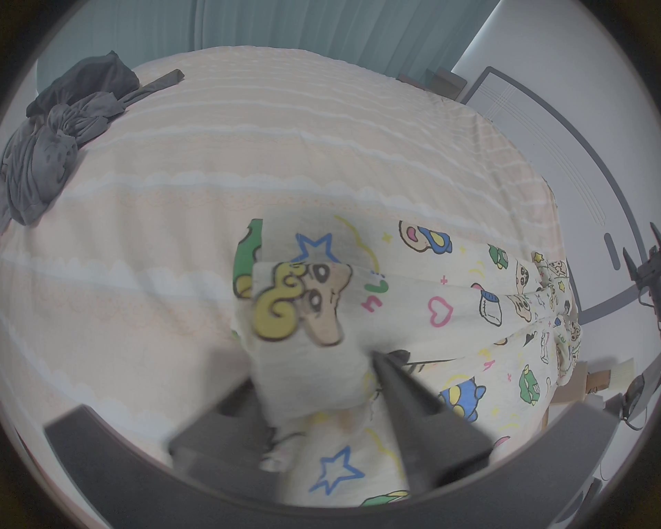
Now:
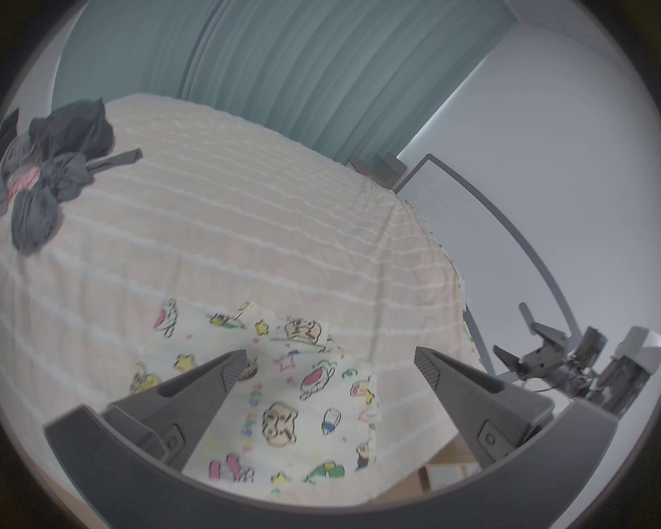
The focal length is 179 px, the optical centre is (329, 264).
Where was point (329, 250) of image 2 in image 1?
[450, 150]
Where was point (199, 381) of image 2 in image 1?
on the gripper
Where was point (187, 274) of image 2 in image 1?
[323, 155]
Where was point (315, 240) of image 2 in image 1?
[434, 138]
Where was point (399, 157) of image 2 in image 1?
[454, 71]
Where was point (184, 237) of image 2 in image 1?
[292, 119]
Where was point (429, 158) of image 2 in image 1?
[490, 71]
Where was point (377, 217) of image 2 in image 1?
[463, 128]
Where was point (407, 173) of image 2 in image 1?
[469, 87]
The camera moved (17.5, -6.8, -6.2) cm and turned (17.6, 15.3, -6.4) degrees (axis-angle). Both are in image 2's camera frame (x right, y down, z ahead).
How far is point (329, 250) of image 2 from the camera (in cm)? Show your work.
Same point in image 1: (450, 150)
Lens distortion: too large to triangulate
Depth by eye ≈ 45.1 cm
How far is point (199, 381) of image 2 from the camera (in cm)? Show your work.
Same point in image 1: it moves with the camera, so can't triangulate
Depth by eye ≈ 4.9 cm
